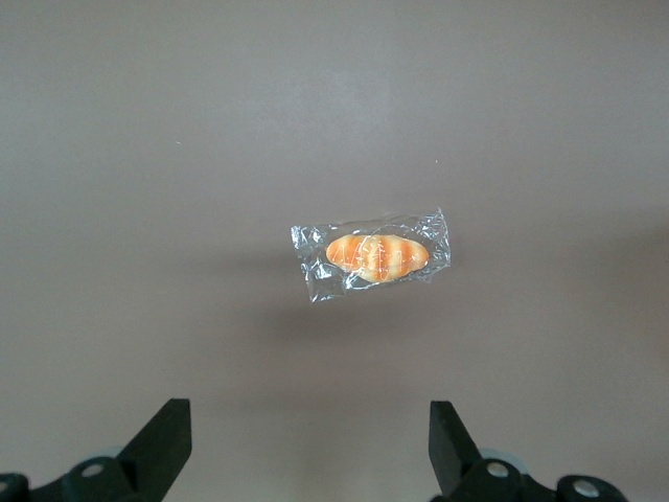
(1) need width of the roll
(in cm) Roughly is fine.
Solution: I'd estimate 6 cm.
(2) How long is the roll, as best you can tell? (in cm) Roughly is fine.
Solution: Best guess, 13 cm.
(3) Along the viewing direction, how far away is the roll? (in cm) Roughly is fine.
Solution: Approximately 52 cm.
